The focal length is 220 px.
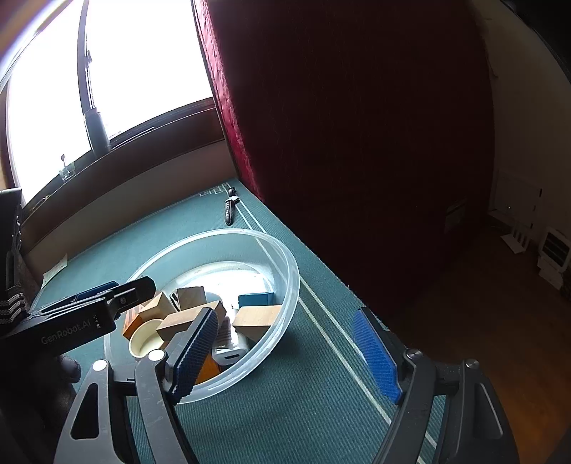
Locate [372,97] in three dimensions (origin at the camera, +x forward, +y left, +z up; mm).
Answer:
(440, -223, 403)

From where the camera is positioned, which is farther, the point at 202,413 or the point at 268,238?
the point at 268,238

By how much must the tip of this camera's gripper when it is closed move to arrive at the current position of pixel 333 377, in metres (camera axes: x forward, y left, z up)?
(0.016, -0.034, -0.059)

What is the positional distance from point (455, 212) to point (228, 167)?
1029mm

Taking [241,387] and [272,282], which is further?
[272,282]

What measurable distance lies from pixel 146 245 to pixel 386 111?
0.69 metres

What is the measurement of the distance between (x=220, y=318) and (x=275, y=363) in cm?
5.9

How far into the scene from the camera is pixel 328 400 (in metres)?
0.13

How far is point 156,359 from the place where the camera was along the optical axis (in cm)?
6.7

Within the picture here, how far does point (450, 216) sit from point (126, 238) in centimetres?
124.5

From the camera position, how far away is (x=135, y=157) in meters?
0.51

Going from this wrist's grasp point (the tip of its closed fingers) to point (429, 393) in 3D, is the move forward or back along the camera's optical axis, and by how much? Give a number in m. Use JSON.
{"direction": "back", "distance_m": 0.080}

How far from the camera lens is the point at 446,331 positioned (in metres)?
0.69

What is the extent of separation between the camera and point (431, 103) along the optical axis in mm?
520

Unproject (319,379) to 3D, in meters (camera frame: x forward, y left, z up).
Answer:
(0.146, -0.025, -0.097)

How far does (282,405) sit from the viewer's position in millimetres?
133

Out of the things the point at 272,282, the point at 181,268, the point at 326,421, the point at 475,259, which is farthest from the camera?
the point at 475,259

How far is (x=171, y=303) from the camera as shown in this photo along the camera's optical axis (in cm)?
21.8

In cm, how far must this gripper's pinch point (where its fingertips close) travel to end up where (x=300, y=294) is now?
9.4

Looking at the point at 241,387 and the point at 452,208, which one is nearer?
the point at 241,387

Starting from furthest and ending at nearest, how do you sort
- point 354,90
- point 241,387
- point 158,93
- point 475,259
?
point 475,259 → point 158,93 → point 354,90 → point 241,387

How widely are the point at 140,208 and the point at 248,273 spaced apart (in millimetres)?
556

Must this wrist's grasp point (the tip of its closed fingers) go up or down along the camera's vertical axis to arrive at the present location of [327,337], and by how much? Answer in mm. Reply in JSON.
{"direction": "down", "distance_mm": 36}

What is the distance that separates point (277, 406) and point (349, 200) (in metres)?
0.51

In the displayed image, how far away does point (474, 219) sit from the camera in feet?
3.22

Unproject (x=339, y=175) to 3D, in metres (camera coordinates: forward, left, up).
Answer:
(0.503, -0.128, 0.185)

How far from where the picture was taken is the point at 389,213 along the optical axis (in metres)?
0.62
